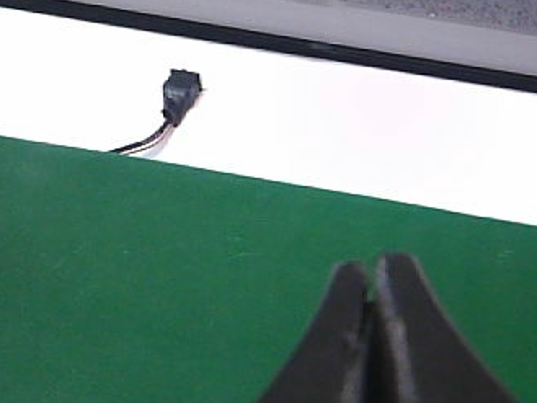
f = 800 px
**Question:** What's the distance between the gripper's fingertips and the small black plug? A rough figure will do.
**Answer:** I'd put it at 0.42 metres.

